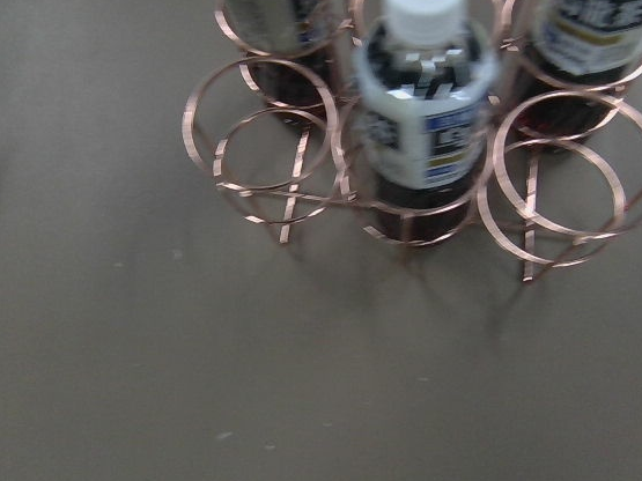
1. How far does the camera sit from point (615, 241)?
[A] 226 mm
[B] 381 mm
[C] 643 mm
B
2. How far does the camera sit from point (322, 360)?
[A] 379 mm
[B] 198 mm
A
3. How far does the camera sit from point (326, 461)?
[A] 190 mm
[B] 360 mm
B
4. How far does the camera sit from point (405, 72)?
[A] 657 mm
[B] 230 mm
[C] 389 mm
B
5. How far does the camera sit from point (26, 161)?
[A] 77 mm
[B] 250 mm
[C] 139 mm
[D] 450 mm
D
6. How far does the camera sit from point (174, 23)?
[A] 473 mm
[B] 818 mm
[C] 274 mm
A
